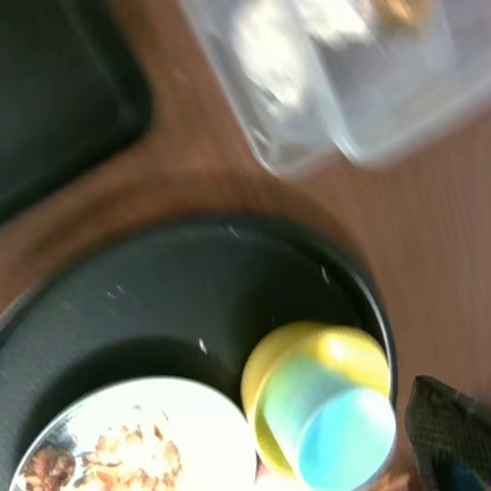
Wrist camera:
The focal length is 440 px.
The round black serving tray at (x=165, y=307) is at a depth of 32.3 centimetres.
The lateral move that lines the hand up with the round black serving tray is 2.3 centimetres to the left.
